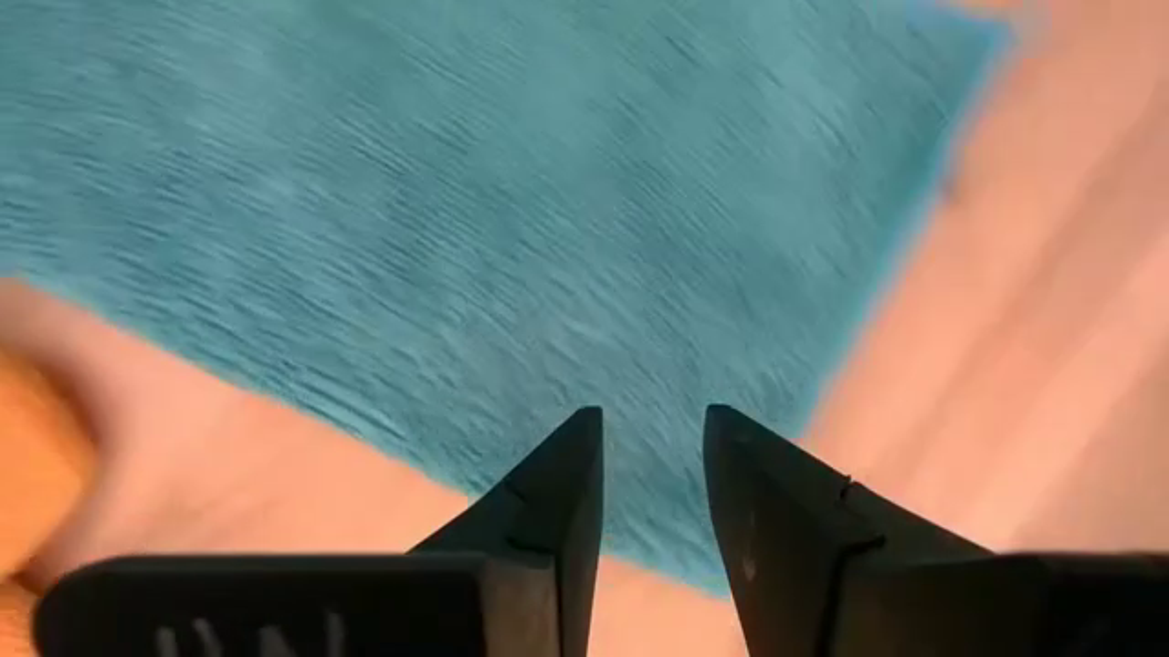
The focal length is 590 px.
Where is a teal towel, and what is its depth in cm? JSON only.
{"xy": [472, 216], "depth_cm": 14.1}
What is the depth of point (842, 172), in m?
0.149
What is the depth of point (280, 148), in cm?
13.6
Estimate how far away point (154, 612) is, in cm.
3.6
